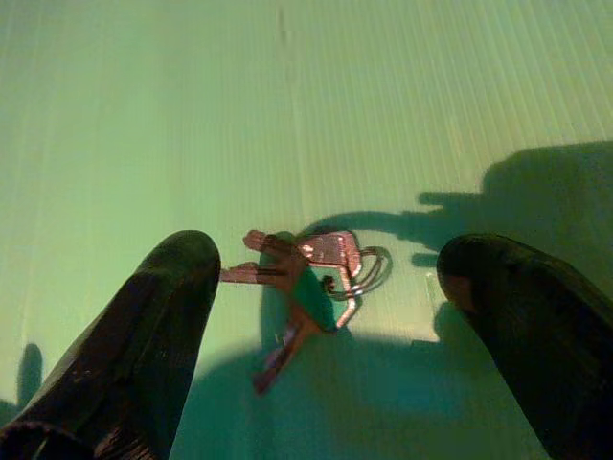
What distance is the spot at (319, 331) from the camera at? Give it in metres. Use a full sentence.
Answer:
The estimated depth of the spot at (319, 331) from the camera is 0.119 m.
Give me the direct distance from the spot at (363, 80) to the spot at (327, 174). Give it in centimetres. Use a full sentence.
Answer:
Between the spot at (363, 80) and the spot at (327, 174), the distance is 3.6 cm.
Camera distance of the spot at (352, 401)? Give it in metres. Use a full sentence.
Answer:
The spot at (352, 401) appears at a camera distance of 0.110 m.
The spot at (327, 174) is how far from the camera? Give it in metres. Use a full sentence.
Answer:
The spot at (327, 174) is at a depth of 0.130 m.
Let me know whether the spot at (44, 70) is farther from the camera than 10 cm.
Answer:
Yes.
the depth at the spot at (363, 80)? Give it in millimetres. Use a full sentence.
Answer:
The depth of the spot at (363, 80) is 133 mm.
